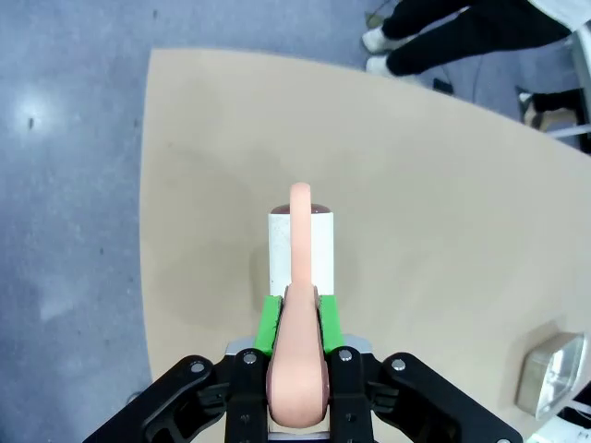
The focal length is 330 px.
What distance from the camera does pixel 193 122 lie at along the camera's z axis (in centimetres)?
25.7

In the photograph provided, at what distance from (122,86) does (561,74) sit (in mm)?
3266

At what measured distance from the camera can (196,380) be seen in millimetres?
95

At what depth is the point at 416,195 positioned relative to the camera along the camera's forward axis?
1.097 feet

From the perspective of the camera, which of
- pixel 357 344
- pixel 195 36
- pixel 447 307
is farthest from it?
pixel 195 36

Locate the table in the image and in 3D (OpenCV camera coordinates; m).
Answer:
(425,240), at (0.139, 0.015, 0.339)

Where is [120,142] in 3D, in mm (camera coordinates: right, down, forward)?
(-560, -270, 955)

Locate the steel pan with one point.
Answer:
[551, 375]

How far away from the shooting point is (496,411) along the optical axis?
40.8 cm

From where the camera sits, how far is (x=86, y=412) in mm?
903

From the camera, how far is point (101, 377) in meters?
0.929

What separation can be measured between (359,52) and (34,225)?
4.554 feet

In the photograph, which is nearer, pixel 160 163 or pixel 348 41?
pixel 160 163

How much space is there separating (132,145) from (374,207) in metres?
0.917

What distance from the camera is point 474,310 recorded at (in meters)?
0.371

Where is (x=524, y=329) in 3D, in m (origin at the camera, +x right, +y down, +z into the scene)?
(0.357, 0.161, 0.421)

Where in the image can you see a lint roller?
[300, 242]

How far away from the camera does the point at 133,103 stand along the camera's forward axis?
96.5 cm

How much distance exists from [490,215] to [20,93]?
1.340 meters

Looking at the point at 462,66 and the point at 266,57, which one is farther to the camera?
the point at 462,66
